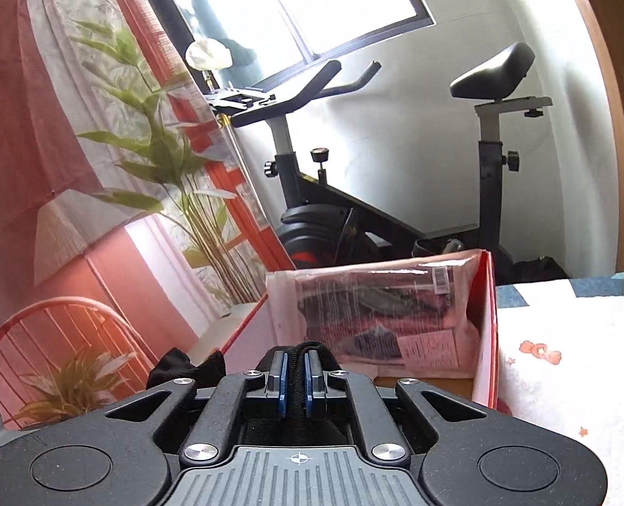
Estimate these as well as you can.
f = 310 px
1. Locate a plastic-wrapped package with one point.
(375, 310)
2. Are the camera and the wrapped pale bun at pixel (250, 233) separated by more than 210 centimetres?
can't see any wrapped pale bun
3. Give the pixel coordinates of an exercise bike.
(353, 216)
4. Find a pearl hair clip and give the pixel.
pearl hair clip not found
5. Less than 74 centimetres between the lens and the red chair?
yes
